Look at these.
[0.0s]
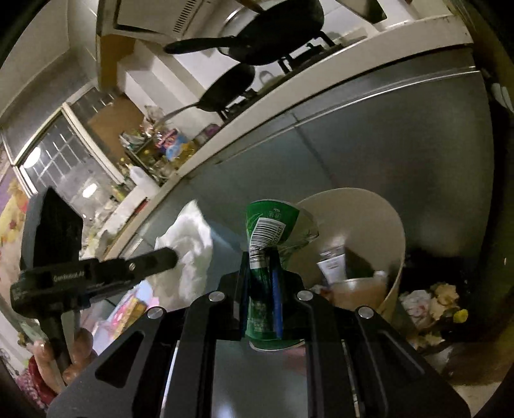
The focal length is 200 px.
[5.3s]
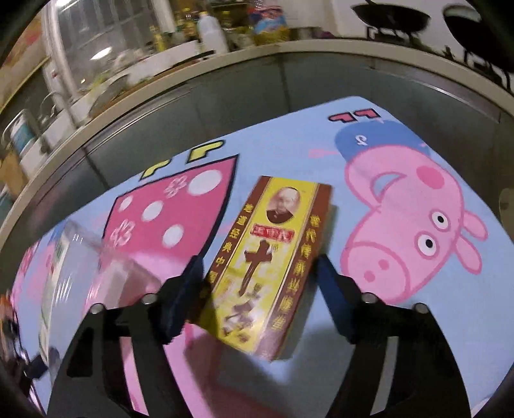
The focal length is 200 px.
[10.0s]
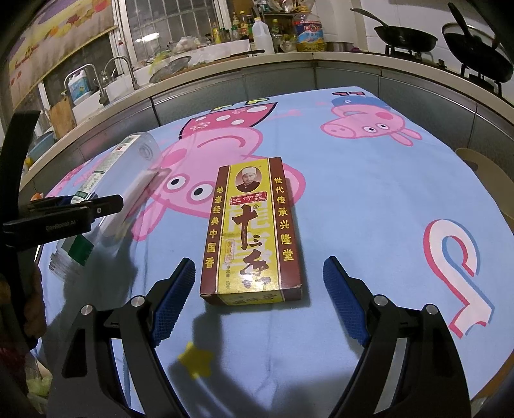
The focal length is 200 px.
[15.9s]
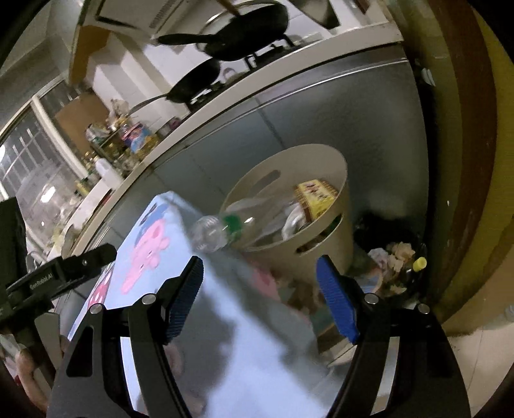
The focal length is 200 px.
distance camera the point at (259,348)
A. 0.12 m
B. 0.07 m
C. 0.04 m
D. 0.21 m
A. 0.12 m
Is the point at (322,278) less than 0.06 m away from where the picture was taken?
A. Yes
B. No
B. No
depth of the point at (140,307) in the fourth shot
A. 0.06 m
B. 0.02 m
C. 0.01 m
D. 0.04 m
A. 0.06 m
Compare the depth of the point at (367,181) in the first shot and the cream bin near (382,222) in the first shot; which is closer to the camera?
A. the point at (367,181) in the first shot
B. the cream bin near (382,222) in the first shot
B. the cream bin near (382,222) in the first shot
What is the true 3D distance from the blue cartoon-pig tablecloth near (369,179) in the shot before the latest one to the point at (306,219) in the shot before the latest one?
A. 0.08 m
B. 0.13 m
A. 0.08 m
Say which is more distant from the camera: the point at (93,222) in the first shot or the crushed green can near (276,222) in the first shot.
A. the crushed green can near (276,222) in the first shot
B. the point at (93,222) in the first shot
B. the point at (93,222) in the first shot
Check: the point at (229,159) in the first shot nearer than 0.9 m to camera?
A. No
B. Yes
B. Yes
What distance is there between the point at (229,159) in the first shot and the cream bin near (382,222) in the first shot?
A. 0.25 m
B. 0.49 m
B. 0.49 m
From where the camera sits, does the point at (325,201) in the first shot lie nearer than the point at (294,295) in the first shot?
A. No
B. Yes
A. No
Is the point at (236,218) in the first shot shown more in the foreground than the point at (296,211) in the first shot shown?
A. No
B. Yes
A. No
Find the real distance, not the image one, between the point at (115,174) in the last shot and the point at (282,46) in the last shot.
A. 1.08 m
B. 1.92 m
A. 1.08 m
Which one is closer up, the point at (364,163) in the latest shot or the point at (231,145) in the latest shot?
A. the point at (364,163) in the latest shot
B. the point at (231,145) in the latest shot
A. the point at (364,163) in the latest shot
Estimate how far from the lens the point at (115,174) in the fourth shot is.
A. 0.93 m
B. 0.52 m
A. 0.93 m
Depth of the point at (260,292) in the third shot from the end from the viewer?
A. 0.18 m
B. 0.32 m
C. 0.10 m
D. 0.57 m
C. 0.10 m
